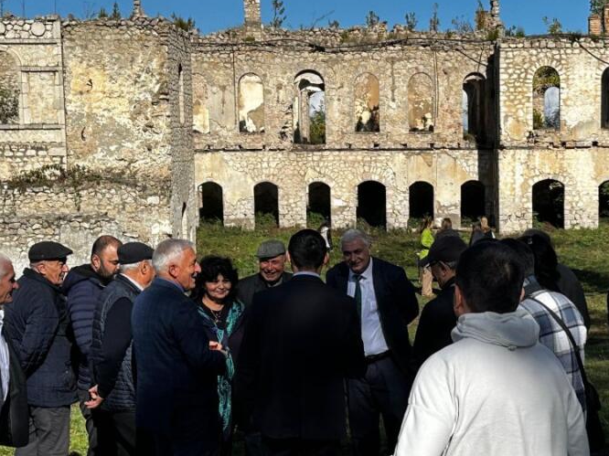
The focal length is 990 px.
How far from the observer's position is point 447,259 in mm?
5761

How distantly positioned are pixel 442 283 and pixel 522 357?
9.21 feet

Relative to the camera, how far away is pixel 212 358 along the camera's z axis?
17.8ft

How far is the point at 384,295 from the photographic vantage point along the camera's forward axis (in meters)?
6.91

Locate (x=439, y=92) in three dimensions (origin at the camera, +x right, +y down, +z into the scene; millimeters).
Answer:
(4806, -4807, 35379)

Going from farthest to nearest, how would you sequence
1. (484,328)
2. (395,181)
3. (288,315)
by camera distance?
(395,181) > (288,315) > (484,328)

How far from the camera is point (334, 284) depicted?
715 centimetres

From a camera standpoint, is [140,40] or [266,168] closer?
[140,40]

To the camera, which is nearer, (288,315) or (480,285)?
(480,285)

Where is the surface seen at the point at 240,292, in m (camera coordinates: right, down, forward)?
(-0.49, 0.51, 7.76)

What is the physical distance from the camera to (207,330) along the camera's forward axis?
5.54 m

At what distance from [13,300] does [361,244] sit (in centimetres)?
243

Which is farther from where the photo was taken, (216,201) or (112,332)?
(216,201)

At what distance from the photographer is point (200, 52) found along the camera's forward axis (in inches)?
1417

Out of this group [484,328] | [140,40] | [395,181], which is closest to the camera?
[484,328]

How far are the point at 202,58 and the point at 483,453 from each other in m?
33.9

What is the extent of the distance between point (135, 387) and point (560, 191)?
31.3 metres

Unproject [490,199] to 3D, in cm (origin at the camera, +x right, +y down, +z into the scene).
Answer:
(651, -100, 3444)

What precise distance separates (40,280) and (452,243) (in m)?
2.97

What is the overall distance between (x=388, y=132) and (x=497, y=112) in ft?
13.1

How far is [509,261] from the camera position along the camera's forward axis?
10.5 feet

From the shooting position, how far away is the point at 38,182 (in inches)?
1077

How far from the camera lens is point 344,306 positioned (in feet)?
17.3
